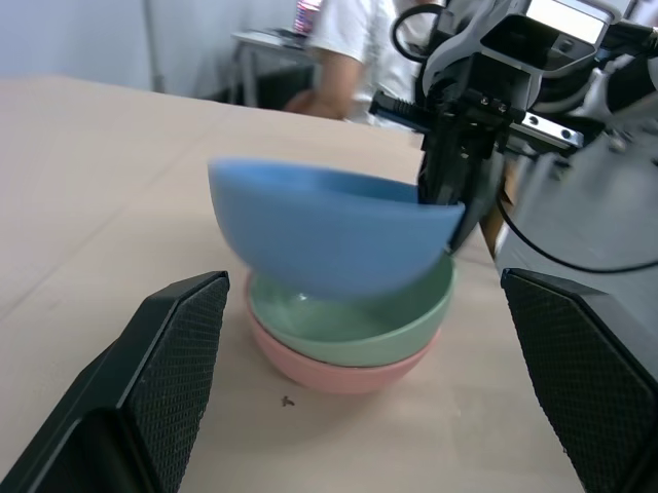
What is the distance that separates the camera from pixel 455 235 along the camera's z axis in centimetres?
23.3

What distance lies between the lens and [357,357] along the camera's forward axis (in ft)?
0.69

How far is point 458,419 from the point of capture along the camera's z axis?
0.26 m

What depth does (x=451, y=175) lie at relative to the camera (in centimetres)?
22.8

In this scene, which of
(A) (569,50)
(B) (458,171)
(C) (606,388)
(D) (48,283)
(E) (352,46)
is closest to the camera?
(C) (606,388)

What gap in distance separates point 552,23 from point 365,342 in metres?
0.16

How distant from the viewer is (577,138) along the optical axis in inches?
9.07

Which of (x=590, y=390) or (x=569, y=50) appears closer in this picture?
(x=590, y=390)

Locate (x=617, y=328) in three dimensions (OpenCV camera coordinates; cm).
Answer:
(4.8, 1.3, 6.6)

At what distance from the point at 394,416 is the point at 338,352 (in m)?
0.08

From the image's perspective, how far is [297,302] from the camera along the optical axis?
29.5 cm

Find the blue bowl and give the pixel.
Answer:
(329,231)

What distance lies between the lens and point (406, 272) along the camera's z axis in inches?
7.52

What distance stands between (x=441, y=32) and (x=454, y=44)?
0.06m

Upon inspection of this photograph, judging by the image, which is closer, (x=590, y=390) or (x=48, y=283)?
(x=590, y=390)

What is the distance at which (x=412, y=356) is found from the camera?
228 mm

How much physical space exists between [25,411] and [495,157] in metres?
0.31

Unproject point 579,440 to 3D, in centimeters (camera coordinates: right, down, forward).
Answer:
(4.5, 3.4, 7.1)
